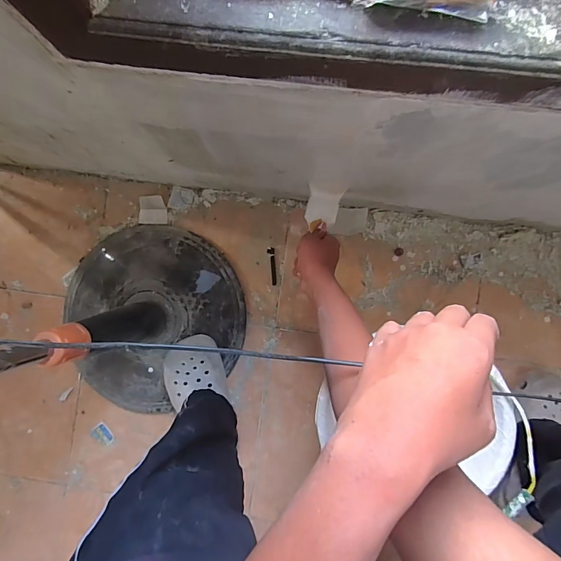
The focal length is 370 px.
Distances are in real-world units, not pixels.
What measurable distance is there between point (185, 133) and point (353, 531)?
1.446ft

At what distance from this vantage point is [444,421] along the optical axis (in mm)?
226

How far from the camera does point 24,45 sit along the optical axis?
296mm

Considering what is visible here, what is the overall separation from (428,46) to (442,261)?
56.6 cm

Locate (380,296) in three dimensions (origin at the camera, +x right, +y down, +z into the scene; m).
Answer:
(0.205, 0.032, 0.766)

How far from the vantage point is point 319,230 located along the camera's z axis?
62.1cm

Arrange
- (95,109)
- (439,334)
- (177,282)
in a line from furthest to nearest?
1. (177,282)
2. (95,109)
3. (439,334)

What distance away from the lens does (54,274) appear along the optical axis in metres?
0.779

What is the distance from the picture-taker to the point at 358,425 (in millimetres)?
231

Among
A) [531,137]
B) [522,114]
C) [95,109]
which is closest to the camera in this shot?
[522,114]

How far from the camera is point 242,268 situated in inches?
30.56

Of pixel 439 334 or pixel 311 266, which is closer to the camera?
pixel 439 334

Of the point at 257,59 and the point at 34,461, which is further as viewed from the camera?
the point at 34,461

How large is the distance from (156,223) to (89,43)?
1.622 feet

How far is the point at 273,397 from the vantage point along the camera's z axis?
0.780 m

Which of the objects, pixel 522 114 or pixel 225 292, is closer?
pixel 522 114

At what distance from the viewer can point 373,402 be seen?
0.238 metres

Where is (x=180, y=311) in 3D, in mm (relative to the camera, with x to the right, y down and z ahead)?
(-203, 62, 727)

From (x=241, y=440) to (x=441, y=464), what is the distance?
2.033ft

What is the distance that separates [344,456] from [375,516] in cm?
3.2

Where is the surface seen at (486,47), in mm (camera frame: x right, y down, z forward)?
(142, -162, 257)

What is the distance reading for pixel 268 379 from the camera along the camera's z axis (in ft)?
2.560

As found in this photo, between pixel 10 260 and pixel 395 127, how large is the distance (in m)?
0.824
